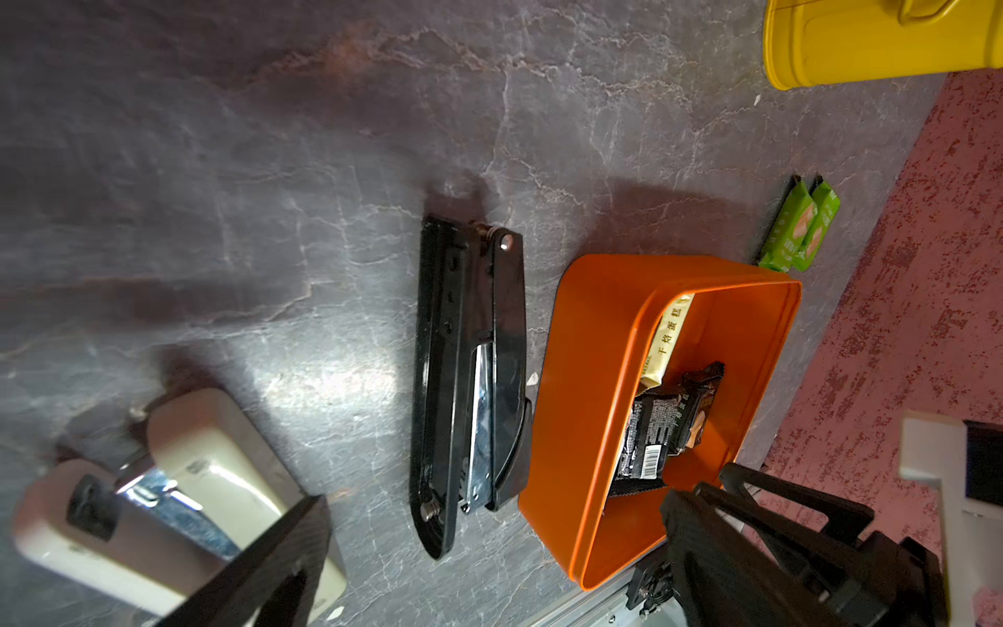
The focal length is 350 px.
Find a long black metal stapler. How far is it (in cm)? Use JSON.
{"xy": [468, 316], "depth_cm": 13.8}
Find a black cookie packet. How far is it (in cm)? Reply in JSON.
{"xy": [670, 410], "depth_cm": 25.5}
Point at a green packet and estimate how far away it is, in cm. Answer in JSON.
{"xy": [827, 201], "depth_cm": 34.2}
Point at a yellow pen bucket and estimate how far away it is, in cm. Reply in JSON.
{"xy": [827, 40], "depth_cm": 20.5}
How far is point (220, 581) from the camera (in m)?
0.07
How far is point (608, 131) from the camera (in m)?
0.18
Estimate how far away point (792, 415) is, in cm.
63.6
